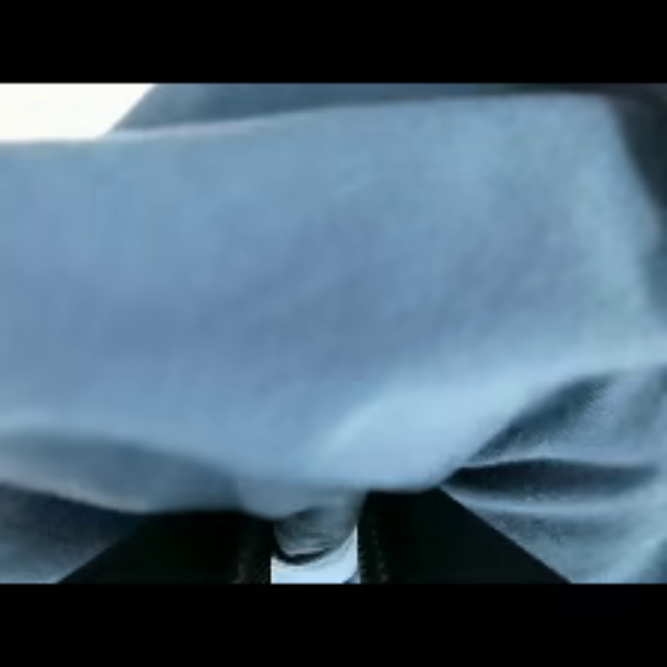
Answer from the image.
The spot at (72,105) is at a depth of 17.2cm.
